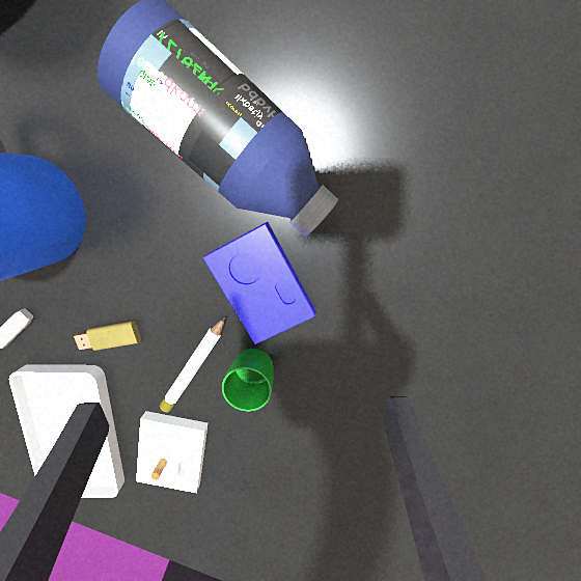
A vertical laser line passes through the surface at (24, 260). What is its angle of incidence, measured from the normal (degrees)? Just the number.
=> 90
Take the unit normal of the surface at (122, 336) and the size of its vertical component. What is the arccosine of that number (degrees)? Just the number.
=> 0
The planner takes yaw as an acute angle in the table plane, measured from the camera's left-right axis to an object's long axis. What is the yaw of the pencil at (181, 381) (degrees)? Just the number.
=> 56
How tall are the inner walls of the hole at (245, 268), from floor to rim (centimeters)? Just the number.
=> 0.4
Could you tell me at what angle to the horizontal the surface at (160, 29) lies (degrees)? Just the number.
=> 34
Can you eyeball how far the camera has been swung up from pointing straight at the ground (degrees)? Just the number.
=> 17
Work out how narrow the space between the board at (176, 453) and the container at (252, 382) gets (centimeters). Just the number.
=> 5.1
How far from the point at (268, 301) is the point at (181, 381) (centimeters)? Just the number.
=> 9.8
